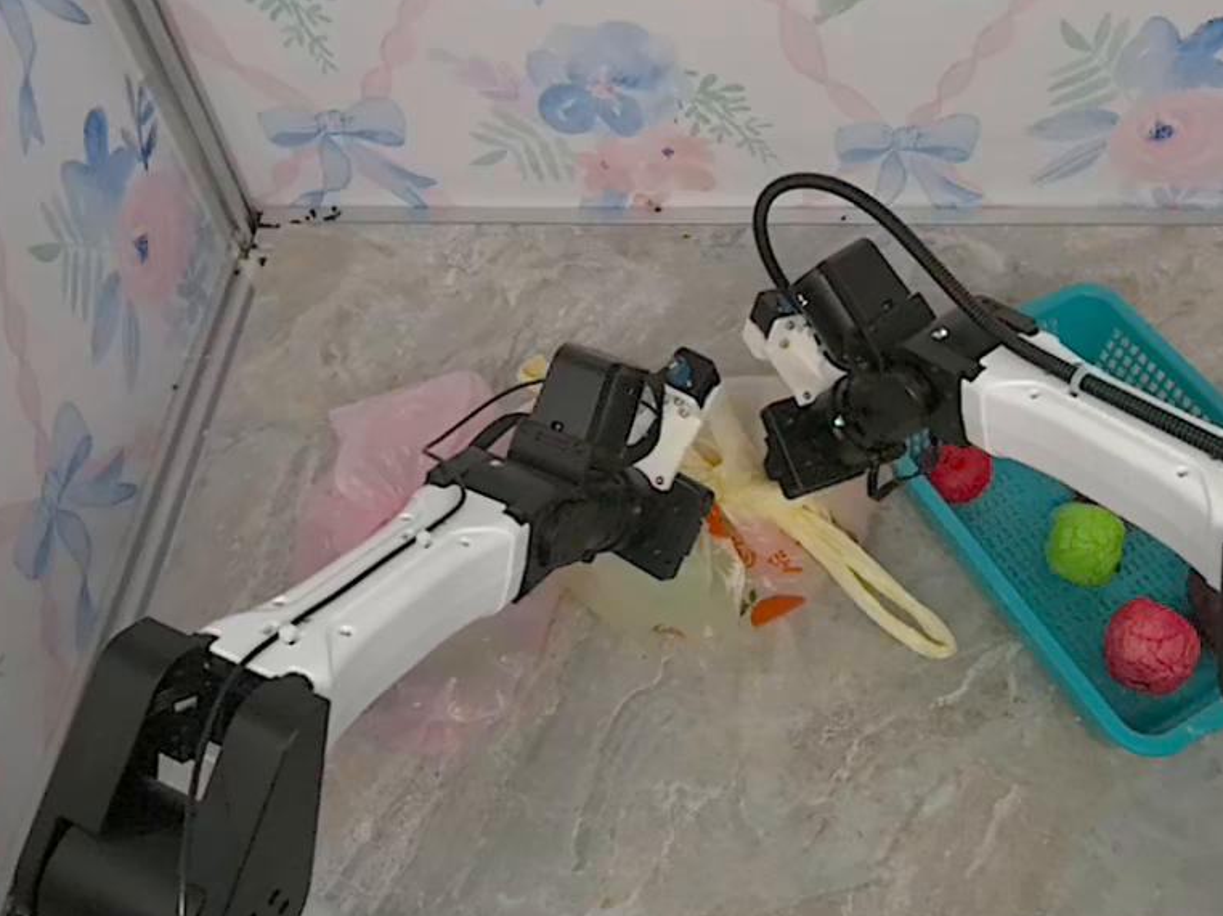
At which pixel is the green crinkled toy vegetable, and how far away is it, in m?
(1087, 544), 0.932 m
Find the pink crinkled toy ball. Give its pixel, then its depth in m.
(1151, 645), 0.876 m
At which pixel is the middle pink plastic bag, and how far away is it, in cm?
(374, 446), 85.6 cm
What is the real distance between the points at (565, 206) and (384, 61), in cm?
23.8
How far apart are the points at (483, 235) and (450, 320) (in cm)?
11.7
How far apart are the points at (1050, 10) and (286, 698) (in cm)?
89.5
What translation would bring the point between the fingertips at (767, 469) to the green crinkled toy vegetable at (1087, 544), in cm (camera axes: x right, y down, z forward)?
24.8, 5.8, -0.1
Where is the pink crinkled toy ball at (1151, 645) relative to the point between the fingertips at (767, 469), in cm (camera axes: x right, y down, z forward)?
27.9, 12.3, -5.6
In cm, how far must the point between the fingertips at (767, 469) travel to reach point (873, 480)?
13.0
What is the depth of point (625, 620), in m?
0.960
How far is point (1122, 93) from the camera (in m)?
1.165
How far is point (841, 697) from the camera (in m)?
0.918
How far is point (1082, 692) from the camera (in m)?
0.811
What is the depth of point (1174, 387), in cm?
99.1
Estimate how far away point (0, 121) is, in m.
0.882
